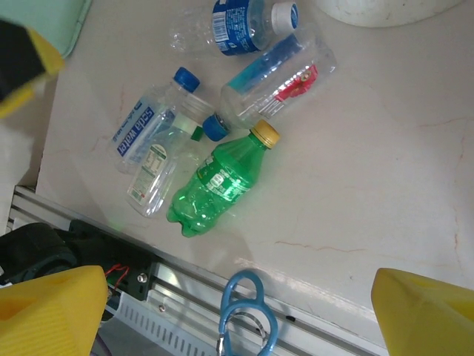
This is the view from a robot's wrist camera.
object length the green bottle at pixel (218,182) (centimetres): 15.1
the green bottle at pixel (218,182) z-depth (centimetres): 30.9
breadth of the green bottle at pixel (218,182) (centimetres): 5.4
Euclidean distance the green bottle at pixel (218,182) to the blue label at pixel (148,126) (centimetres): 13.1
